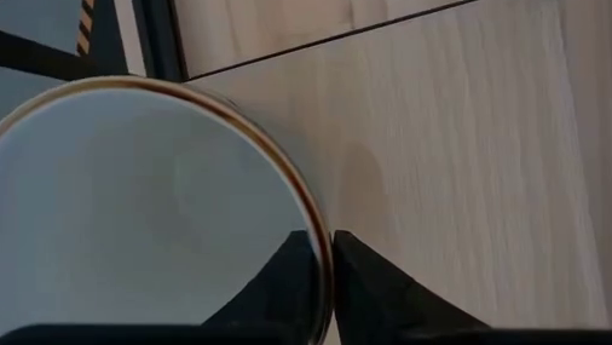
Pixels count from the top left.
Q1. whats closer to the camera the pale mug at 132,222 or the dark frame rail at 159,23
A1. the pale mug

